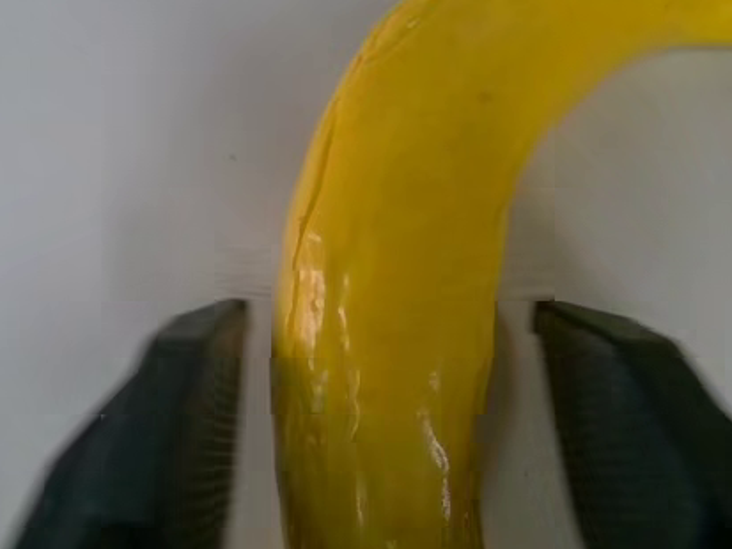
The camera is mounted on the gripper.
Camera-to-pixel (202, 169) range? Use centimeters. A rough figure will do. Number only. 11
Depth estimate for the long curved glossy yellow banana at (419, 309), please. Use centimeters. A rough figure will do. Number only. 8
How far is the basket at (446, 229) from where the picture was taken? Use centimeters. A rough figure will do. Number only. Not in view.
